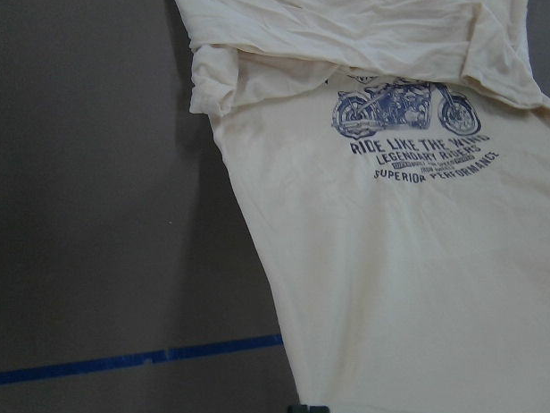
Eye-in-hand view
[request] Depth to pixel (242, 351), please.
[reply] Around 370 millimeters.
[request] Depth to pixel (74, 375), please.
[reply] Around 338 millimeters.
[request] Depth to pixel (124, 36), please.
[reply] Around 380 millimeters.
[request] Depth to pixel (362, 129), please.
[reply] Around 430 millimeters.
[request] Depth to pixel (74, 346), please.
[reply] Around 347 millimeters.
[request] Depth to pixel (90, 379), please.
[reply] Around 340 millimeters.
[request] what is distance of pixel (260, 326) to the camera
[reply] Around 380 millimeters.
